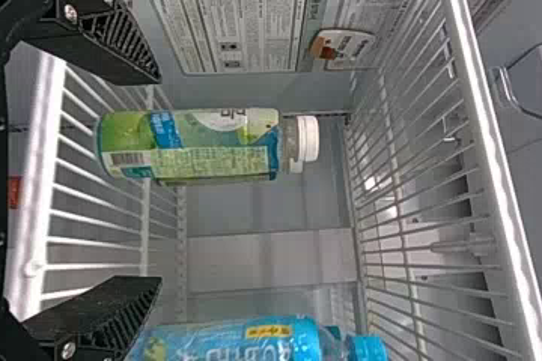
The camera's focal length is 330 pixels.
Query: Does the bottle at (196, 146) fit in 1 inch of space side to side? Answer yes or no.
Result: No
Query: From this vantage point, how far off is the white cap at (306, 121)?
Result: The photo places the white cap at (306, 121) at a depth of 11.0 inches.
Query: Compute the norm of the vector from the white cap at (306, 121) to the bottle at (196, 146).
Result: A string stretched from the white cap at (306, 121) to the bottle at (196, 146) would measure 3.7 inches.
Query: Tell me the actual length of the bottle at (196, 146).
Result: The real-world length of the bottle at (196, 146) comes to approximately 6.9 inches.
